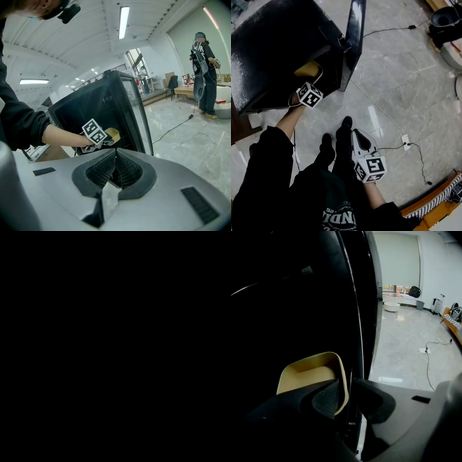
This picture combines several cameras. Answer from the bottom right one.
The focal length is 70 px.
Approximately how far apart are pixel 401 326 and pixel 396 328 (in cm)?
13.2

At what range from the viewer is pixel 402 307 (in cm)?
175.9

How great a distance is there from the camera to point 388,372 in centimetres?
74.8

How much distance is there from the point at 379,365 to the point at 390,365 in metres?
0.150

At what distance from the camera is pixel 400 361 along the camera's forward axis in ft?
2.579

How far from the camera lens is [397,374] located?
698 millimetres

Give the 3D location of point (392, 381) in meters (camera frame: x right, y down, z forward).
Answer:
(0.537, 0.413, 0.665)

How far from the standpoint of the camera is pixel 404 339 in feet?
3.206

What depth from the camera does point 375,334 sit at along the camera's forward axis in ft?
0.532

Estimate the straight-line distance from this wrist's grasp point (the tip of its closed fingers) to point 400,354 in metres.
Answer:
1.061

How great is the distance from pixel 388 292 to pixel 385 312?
0.948 metres

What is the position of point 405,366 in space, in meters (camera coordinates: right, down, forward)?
(0.773, 0.257, 0.724)

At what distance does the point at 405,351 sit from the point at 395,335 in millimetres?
358

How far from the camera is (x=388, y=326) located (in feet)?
4.187

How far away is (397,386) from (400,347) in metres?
0.590

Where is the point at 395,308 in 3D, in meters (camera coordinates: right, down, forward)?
(1.356, -1.023, 1.500)

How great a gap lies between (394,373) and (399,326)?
1.022 m

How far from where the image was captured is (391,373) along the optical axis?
0.726 m

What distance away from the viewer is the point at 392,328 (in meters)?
1.204

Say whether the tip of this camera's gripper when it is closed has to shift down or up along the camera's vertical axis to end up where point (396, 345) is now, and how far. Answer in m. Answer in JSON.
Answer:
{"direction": "up", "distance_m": 0.063}
